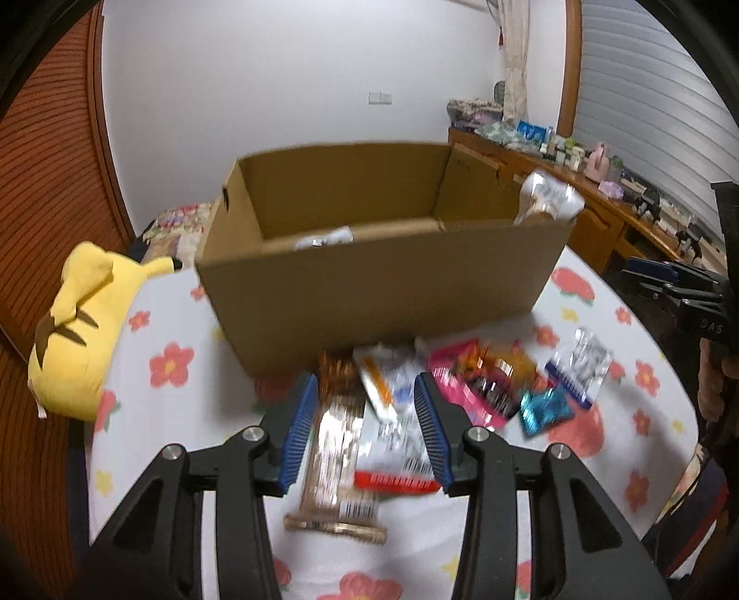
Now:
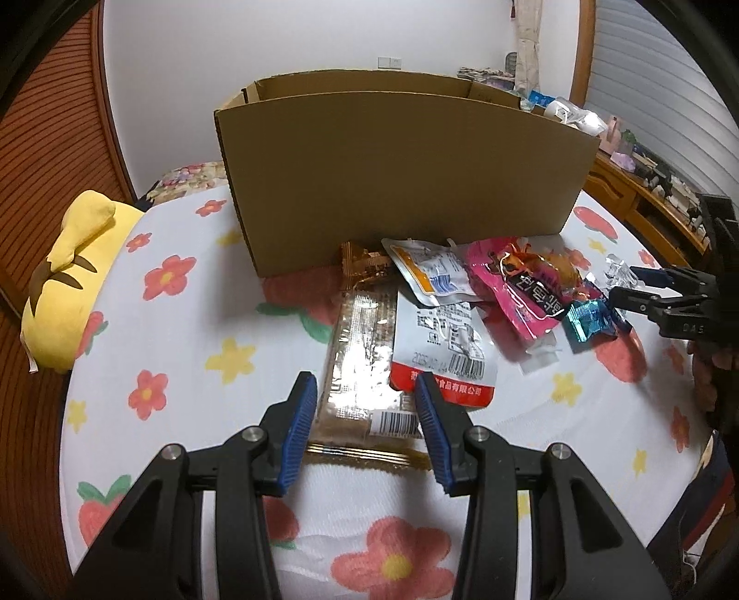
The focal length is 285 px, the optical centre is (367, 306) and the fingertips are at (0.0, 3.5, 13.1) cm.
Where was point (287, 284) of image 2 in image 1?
[275, 385]
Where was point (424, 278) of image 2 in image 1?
[387, 391]
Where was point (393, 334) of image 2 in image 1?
[358, 443]
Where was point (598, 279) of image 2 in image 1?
[563, 359]
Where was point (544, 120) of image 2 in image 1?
[511, 229]
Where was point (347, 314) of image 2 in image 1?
[323, 421]
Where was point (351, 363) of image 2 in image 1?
[326, 464]
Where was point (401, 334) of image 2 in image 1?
[363, 445]
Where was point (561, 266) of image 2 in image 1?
[517, 365]
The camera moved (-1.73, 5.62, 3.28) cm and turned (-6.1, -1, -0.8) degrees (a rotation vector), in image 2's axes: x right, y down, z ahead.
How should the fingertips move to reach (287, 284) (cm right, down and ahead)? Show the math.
In image 1: (275, 385)
Lens distortion: too large to triangulate
Depth ≈ 19.4 cm
Right of the camera ≈ -5.6 cm
Down from the camera ≈ -1.5 cm
From the fingertips = (right, down, depth) - fingertips = (-5.6, -1.5, 19.4) - (0.0, 3.5, 13.1) = (-5.6, -5.0, 6.3) cm
Between the fingers? no
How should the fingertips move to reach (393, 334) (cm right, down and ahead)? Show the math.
In image 1: (358, 443)
Lens distortion: too large to triangulate
Depth ≈ 14.3 cm
Right of the camera = (x - centre x) × depth / focal length = (393 - 367) × 14.3 / 285 = 1.3 cm
Down from the camera = (y - centre y) × depth / focal length = (334 - 306) × 14.3 / 285 = 1.4 cm
From the fingertips = (right, down, depth) - fingertips = (1.3, 1.4, 14.3) - (0.0, 3.5, 13.1) = (1.3, -2.1, 1.2) cm
Between the fingers? no
